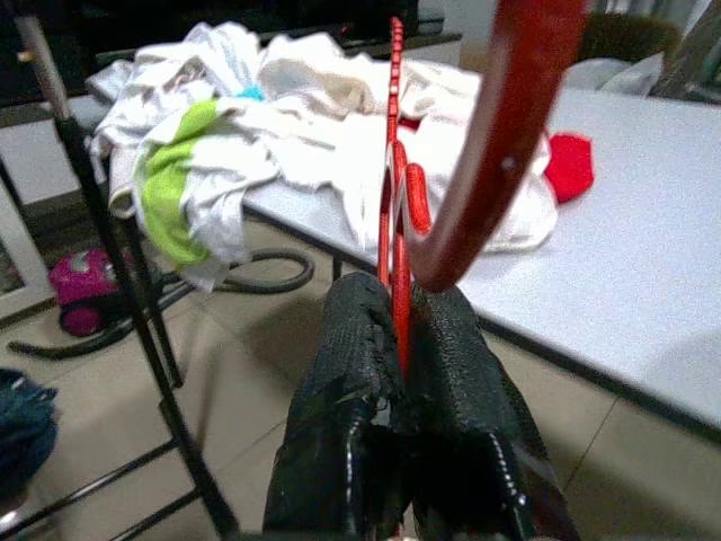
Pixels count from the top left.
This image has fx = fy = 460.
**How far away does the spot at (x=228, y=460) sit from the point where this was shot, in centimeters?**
94.8 centimeters

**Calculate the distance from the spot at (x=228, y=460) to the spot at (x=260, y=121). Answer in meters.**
0.753 meters

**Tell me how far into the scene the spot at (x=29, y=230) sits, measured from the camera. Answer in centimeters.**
123.5 centimeters

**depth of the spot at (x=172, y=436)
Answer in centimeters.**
99.3 centimeters

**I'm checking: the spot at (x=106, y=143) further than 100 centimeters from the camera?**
no

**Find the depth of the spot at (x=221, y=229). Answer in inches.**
16.9 inches

